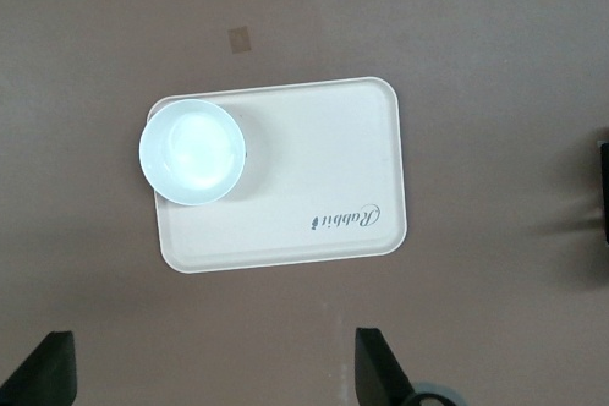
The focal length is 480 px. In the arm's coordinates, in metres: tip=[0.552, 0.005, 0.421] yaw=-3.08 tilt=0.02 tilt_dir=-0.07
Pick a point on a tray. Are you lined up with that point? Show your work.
Tray: pixel (329, 168)
Going straight down, the gripper lands at: (246, 180)
Gap right in the picture ~ 0.103 m
Gap up in the picture ~ 0.013 m
Picture right, in the arm's axes = (cos(yaw), sin(yaw)) = (cos(-3.08), sin(-3.08)) = (-0.998, -0.062)
Picture up, in the arm's axes = (-sin(yaw), cos(yaw)) = (0.062, -0.998)
Move = gap right * picture right + gap up * picture up = 0.103 * (-0.998, -0.062) + 0.013 * (0.062, -0.998) = (-0.102, -0.019) m
New position = tip + move = (0.552, 0.005) + (-0.102, -0.019) = (0.450, -0.014) m
Distance to move = sqrt((-0.102)**2 + (-0.019)**2) = 0.104 m
Lined up (within 0.02 m)? 0.104 >= 0.02, so no
